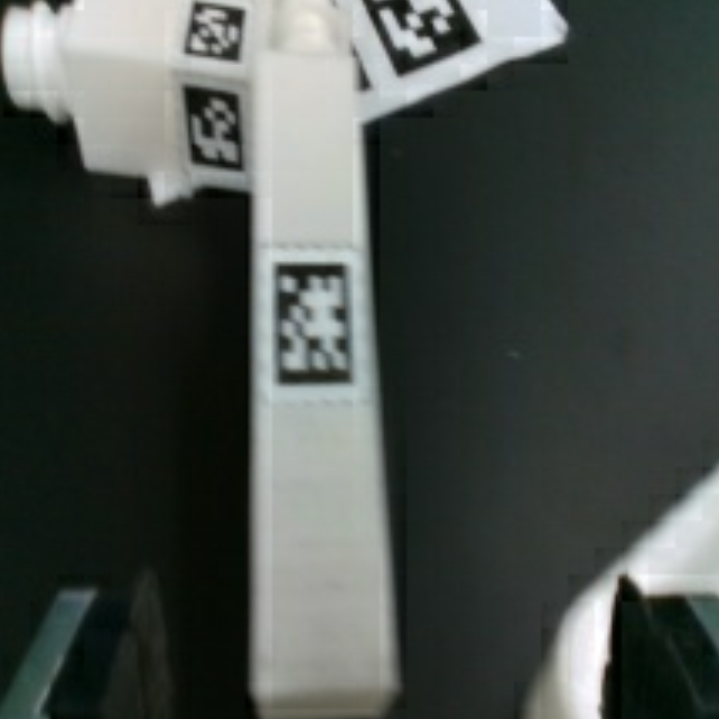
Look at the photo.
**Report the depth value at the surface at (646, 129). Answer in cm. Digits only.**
24.9

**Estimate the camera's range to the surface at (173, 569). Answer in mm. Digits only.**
149

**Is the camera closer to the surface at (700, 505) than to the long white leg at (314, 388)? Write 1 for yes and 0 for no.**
0

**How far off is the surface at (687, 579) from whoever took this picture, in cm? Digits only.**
15.7

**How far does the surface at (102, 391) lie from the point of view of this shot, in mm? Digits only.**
168

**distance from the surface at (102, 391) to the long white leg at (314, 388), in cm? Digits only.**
8.0

